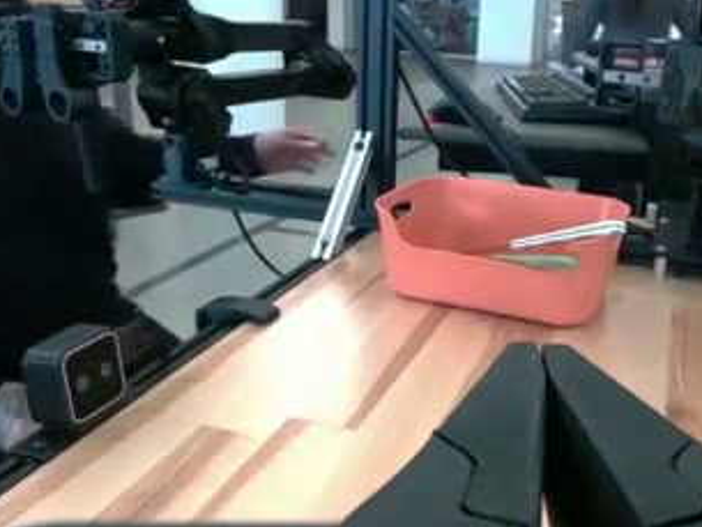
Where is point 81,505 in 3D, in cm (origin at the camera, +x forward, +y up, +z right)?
(39.5, -11.9, -13.0)

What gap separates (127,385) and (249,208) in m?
0.437

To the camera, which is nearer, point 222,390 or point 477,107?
point 222,390

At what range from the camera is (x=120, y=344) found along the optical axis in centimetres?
47.8

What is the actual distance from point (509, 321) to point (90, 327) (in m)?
0.308

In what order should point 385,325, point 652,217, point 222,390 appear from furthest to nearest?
point 652,217
point 385,325
point 222,390

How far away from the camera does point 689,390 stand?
0.490m

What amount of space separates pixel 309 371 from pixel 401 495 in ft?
1.533

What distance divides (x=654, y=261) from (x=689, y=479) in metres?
0.726

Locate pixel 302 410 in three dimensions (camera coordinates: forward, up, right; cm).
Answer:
(47.6, -9.1, -2.8)

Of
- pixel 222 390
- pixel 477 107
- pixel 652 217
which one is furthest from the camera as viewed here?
pixel 652 217

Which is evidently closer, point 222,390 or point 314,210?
point 222,390

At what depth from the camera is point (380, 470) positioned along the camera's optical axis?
416 mm

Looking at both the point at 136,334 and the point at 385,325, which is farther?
the point at 385,325

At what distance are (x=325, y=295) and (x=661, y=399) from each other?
0.297 meters

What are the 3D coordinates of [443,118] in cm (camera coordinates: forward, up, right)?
(92.3, 18.0, 11.6)

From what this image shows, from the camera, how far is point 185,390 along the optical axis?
50.4 cm

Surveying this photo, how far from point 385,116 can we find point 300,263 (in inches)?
7.00

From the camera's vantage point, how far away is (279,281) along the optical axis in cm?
68.5

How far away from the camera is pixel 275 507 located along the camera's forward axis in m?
0.390

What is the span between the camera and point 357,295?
0.658 m

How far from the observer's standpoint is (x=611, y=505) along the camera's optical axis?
6.4 cm

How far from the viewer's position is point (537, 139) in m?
1.044
